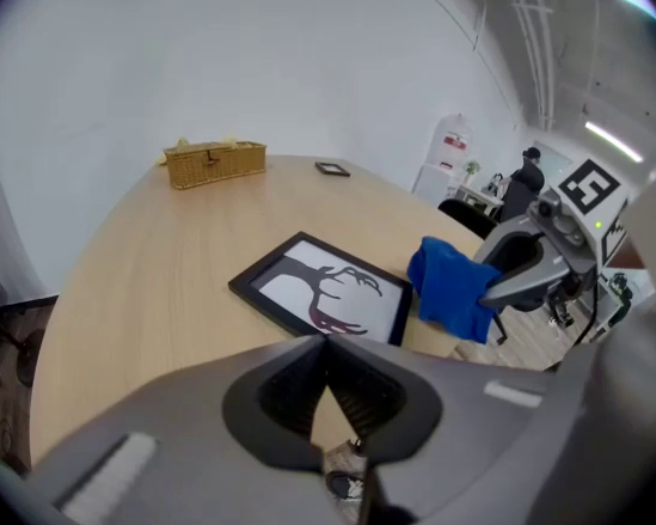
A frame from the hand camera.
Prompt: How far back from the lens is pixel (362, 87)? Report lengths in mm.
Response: 760

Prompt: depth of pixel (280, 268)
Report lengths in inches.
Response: 9.6

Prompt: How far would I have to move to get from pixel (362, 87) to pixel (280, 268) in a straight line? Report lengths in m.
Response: 1.154

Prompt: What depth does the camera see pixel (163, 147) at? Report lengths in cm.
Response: 52.4

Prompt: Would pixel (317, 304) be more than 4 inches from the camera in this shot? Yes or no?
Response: Yes

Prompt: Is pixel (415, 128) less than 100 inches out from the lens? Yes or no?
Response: Yes

